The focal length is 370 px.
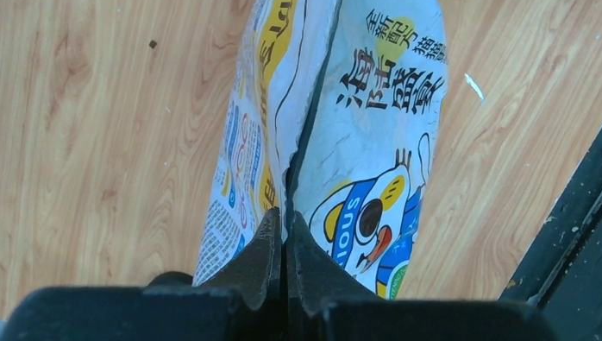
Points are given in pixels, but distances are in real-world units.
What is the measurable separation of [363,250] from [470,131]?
21.5 cm

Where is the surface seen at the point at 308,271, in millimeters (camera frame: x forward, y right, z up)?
(85, 2, -23)

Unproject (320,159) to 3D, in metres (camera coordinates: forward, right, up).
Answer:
(0.150, 0.008, 0.004)

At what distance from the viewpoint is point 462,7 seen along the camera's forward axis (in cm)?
34.0

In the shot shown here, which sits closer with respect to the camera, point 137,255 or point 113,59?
point 113,59

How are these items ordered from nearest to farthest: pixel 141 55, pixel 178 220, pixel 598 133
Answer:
pixel 598 133 < pixel 141 55 < pixel 178 220

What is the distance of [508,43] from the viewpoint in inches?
13.31

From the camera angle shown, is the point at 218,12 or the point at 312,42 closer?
the point at 312,42

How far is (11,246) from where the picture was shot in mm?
531

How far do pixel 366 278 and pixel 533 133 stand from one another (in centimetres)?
23.7

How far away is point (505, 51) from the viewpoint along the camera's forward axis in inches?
13.37

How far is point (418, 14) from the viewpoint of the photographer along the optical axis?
16.4 centimetres

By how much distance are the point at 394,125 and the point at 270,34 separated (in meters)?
0.079

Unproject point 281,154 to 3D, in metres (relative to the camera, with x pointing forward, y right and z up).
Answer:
(0.121, -0.006, 0.005)

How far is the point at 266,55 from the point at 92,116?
40.4 centimetres

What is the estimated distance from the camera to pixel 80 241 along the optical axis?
0.498 metres

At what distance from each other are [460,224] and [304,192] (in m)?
0.284

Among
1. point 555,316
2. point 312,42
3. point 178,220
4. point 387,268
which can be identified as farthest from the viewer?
point 178,220

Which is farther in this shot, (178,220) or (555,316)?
(178,220)

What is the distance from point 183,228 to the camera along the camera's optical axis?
17.93 inches

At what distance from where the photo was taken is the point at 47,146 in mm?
479

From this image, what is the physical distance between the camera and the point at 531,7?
0.329 m

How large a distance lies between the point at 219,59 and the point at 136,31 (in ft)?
0.352
